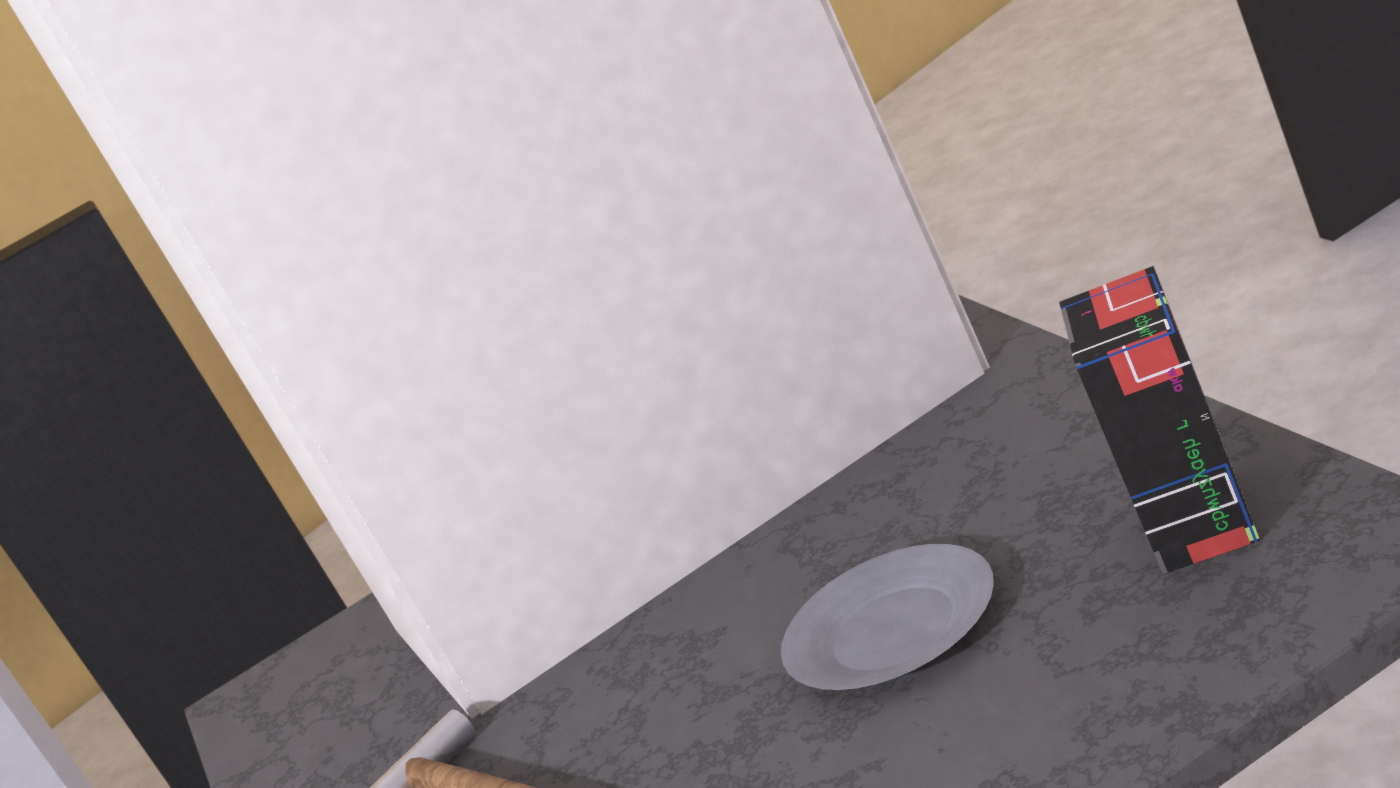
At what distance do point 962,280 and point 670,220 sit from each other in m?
2.25

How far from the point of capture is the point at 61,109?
367.8cm

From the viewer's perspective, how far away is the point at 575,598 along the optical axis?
1.55 metres

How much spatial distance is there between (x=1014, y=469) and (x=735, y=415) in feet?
0.73

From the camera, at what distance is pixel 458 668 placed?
1.52 meters

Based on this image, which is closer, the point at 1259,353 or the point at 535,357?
the point at 535,357

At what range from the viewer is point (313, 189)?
1397 millimetres

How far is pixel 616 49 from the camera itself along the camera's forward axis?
1466 mm

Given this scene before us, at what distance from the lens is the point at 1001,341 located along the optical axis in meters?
1.70

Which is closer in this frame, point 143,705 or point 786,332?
point 786,332

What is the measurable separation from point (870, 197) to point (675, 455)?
0.26 m

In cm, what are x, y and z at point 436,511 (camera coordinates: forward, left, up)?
(148.7, 19.5, -8.7)

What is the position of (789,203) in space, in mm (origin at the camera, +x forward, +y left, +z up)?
(1551, -69, 147)

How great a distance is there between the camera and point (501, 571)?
1.52 metres

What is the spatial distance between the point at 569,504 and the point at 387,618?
30.7cm

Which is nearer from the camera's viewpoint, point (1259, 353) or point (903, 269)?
point (903, 269)

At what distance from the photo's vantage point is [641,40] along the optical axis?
1.47 meters

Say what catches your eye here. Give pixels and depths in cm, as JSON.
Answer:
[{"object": "box", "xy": [1157, 420], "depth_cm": 125.3}]
